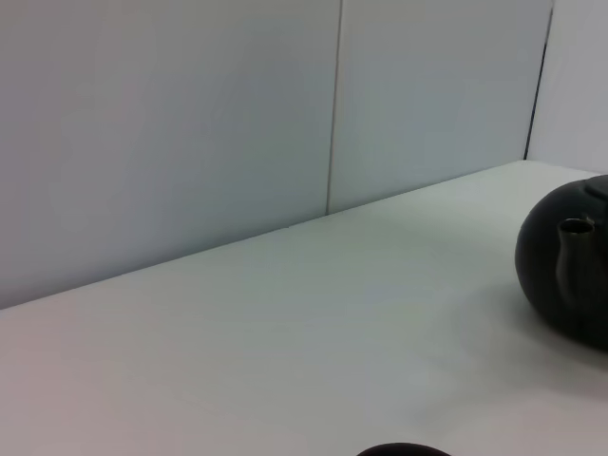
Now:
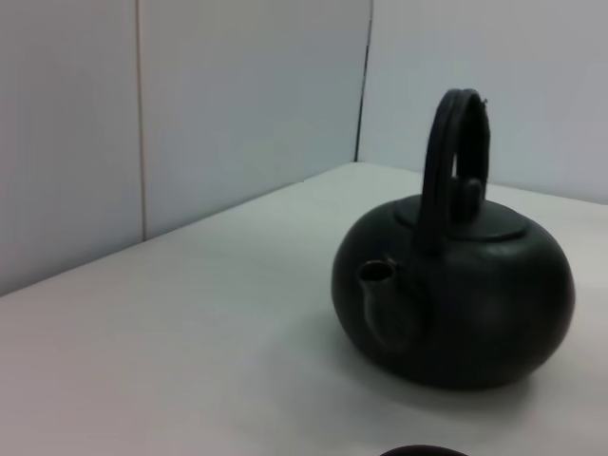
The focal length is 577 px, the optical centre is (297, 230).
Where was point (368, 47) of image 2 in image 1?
[547, 44]
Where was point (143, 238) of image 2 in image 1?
[327, 212]
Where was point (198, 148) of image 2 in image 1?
[380, 136]
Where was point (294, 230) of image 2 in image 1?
[466, 216]
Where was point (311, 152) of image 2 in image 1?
[481, 147]
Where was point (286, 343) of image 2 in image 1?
[467, 305]
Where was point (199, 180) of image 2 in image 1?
[378, 165]
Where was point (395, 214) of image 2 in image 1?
[586, 188]
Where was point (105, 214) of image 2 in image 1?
[301, 188]
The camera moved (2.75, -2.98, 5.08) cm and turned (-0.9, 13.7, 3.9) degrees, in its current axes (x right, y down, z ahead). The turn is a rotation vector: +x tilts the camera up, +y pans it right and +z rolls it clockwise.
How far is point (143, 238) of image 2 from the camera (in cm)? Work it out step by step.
In image 1: (327, 212)
Lens distortion: small
Corrected for the turn = (327, 212) rotated by (0.9, -13.7, -3.9) degrees = (186, 205)
Parallax in x = 186 - 143 = 43 px
Pixels from centre = 186 - 297 = -111 px
Depth = (focal length · move right - pixels from centre · move ahead) / parallax = (577 · 2.75 - (-111) · 5.08) / 43 = (1586.75 - (-563.88)) / 43 = 2150.63 / 43 = 50.0 cm
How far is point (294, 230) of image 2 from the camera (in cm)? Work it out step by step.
In image 1: (466, 216)
Lens distortion: small
Corrected for the turn = (466, 216) rotated by (0.9, -13.7, -3.9) degrees = (322, 201)
Parallax in y = 201 - 230 = -29 px
Pixels from centre = 201 - 230 = -29 px
Depth = (focal length · move down - pixels from centre · move ahead) / parallax = (577 · (-2.98) - (-29) · 5.08) / (-29) = (-1719.46 - (-147.32)) / (-29) = -1572.14 / (-29) = 54.2 cm
